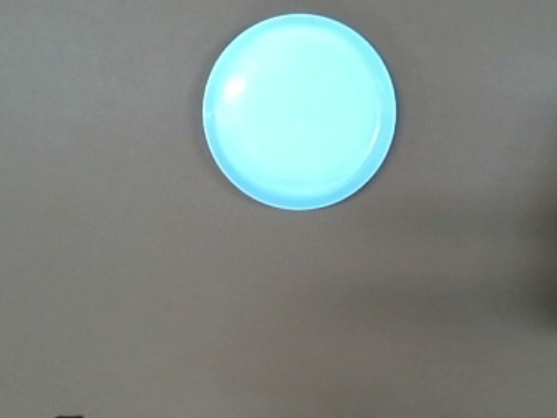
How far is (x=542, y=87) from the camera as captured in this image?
592 millimetres

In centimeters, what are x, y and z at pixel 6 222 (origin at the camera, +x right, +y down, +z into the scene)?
(-27.5, 1.4, 61.5)

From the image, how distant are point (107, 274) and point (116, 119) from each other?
0.158 m

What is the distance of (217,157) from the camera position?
587 mm

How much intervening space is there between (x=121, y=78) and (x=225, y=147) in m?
0.122

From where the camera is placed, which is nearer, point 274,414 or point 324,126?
point 324,126

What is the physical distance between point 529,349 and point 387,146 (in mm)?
269

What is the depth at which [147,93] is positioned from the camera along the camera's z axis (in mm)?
597

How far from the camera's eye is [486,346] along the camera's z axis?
2.058 feet

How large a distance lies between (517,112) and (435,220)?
0.445ft

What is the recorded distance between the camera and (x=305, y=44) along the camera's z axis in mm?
584

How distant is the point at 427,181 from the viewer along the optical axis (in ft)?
1.987

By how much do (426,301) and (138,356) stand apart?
1.012ft

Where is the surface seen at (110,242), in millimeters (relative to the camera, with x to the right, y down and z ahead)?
(-171, 34, 617)

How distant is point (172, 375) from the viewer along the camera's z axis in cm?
63.5

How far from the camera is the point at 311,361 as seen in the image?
2.071ft

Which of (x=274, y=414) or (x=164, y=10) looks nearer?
(x=164, y=10)

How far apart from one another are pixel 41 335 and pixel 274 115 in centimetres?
33.4

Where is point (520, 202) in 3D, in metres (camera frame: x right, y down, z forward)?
(0.249, -0.007, 0.607)

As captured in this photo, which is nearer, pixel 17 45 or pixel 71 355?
pixel 17 45

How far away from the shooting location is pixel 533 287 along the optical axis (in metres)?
0.618
